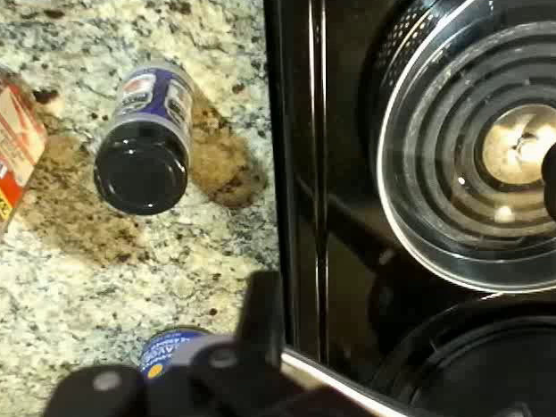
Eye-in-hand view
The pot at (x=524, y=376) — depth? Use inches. ~16.8 inches.
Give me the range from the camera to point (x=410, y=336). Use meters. ~0.471 meters.
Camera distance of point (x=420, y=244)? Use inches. ~15.4 inches.
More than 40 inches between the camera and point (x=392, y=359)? No.
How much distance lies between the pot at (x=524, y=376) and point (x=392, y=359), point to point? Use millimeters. ~97 millimeters.
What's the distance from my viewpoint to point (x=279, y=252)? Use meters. ~0.475 meters.
